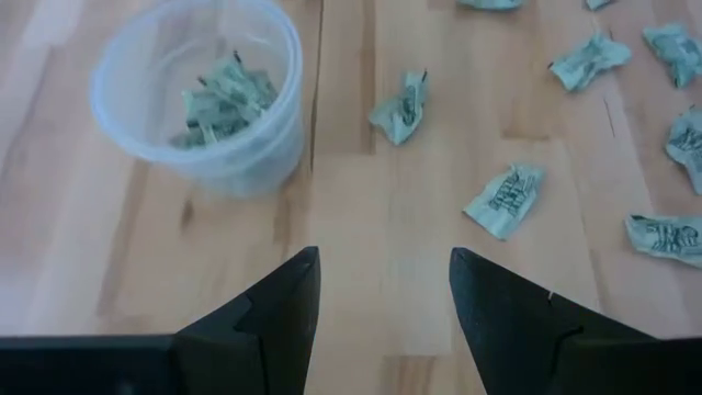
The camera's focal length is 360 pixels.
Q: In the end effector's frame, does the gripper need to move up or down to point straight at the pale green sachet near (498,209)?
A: down
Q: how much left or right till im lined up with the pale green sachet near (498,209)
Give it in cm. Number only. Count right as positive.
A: 8.1
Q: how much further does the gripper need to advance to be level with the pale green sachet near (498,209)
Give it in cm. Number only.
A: 11.3
